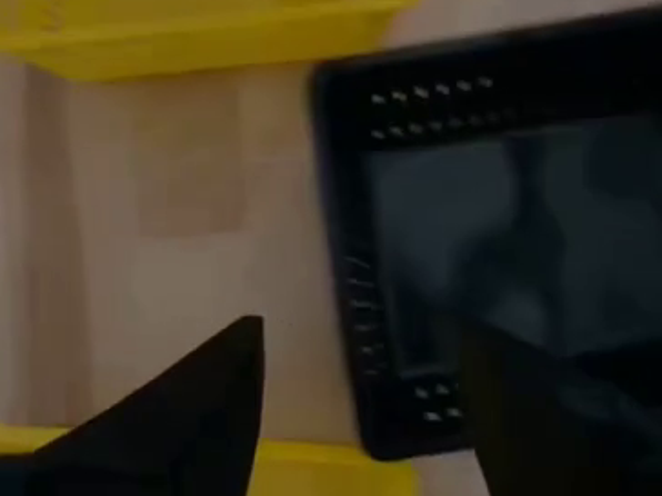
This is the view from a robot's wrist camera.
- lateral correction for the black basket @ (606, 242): right 10.1 cm
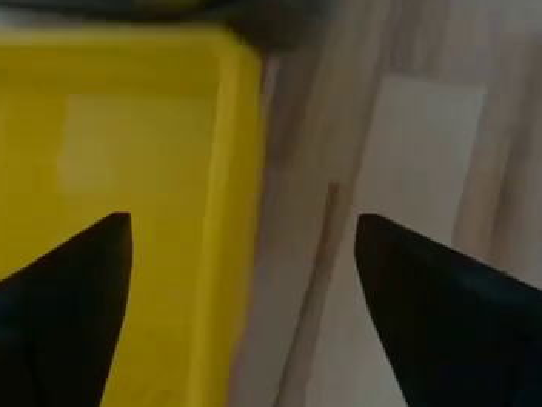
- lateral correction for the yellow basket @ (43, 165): left 9.2 cm
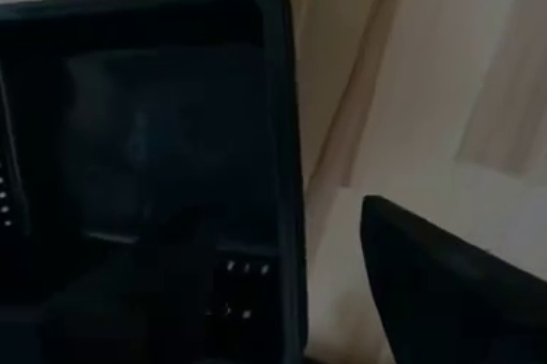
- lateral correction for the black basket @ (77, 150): left 10.4 cm
